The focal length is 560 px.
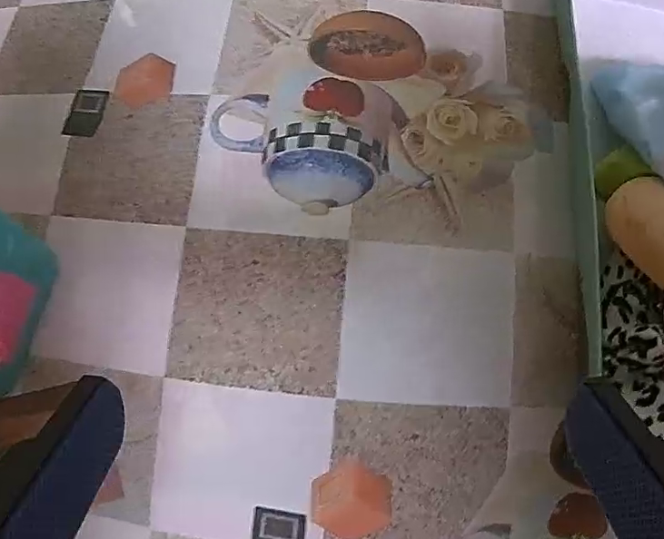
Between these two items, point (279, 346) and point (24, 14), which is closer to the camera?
point (279, 346)

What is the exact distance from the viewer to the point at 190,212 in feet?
0.721

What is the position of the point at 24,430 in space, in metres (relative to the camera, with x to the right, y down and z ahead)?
(-0.127, 0.069, 0.200)

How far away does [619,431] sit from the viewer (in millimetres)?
89

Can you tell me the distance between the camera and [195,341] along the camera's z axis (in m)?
0.208

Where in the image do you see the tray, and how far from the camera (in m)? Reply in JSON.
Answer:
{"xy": [569, 27], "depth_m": 0.205}

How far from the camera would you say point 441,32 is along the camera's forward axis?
236 mm

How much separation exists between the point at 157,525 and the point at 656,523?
6.95 inches

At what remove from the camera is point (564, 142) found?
0.724 feet

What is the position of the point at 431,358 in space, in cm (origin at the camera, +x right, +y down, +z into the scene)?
(3.7, 3.3, 20.3)

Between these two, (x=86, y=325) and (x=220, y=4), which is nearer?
(x=86, y=325)

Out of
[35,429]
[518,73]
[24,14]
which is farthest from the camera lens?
[24,14]

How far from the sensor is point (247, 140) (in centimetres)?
22.6

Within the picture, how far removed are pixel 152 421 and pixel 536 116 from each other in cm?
20.2

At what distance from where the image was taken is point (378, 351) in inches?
8.04

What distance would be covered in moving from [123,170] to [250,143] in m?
0.056

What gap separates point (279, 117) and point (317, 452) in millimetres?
135

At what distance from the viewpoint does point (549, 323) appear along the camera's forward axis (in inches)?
8.03
